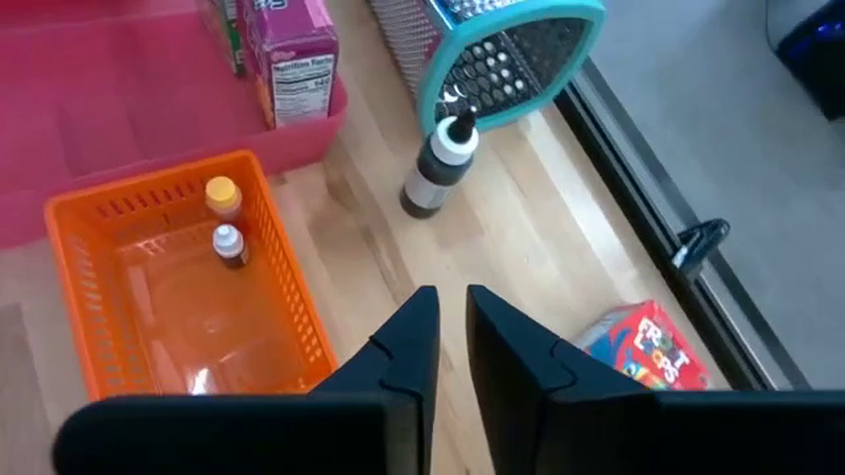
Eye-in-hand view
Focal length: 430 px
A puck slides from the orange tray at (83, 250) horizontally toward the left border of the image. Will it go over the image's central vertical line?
no
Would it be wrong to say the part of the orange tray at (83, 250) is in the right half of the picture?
yes
